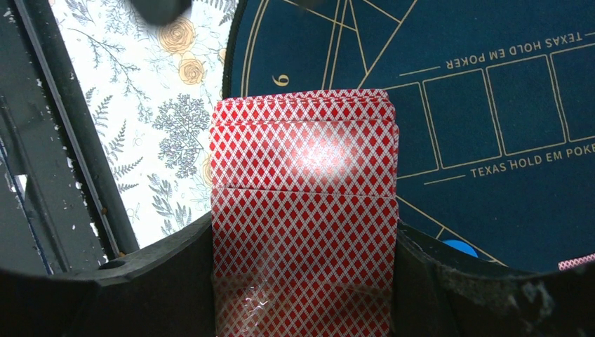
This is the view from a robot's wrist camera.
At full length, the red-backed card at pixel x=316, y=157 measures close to 63 millimeters.
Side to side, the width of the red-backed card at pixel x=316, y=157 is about 23 millimeters.
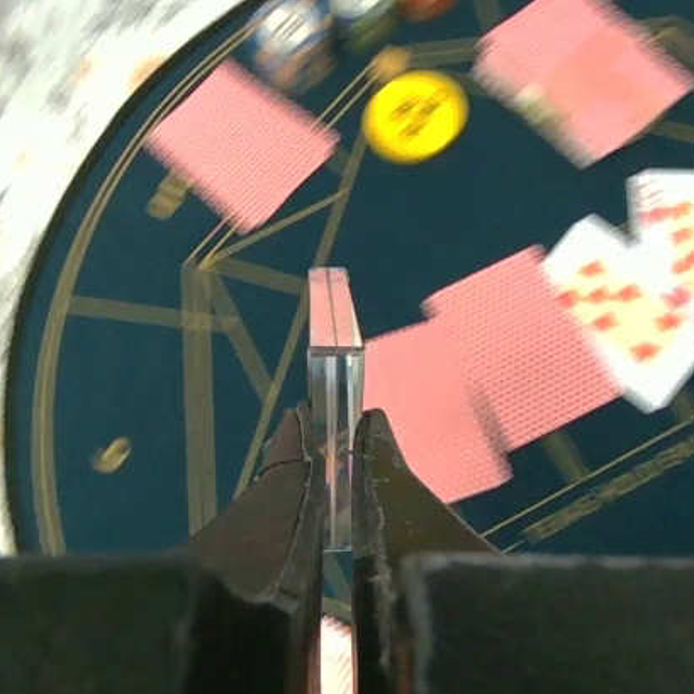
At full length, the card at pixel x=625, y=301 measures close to 94 millimeters.
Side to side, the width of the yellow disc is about 60 millimeters.
